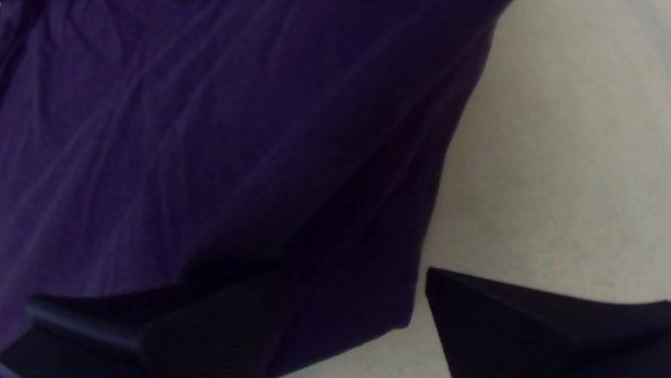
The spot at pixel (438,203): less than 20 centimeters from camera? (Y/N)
Y
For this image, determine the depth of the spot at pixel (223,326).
6.6 centimeters
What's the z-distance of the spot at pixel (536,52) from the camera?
16.0 centimeters
